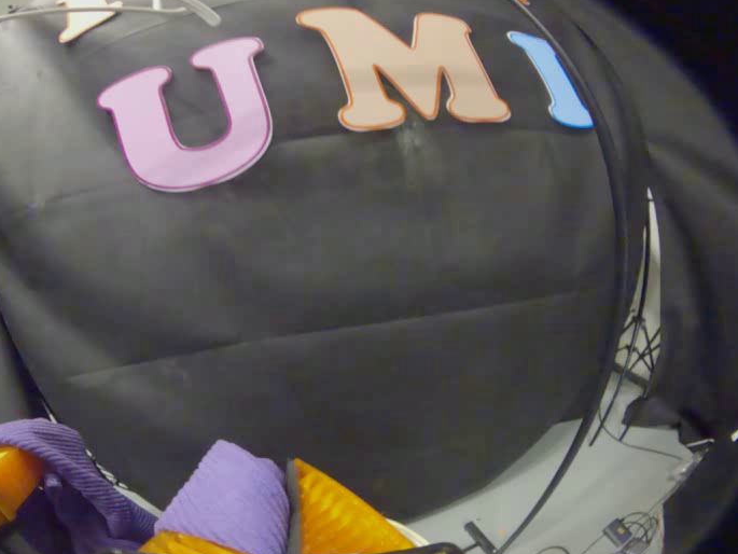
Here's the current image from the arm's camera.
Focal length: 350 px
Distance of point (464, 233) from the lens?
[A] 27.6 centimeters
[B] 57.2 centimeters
[B]
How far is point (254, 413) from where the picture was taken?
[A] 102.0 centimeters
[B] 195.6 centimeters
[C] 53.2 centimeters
[C]
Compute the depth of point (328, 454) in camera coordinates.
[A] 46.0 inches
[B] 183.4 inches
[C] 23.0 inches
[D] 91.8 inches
[C]
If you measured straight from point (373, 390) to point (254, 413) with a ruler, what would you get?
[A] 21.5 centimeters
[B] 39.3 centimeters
[A]
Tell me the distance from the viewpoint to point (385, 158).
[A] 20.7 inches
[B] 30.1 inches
[A]
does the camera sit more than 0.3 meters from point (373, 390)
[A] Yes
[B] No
[A]
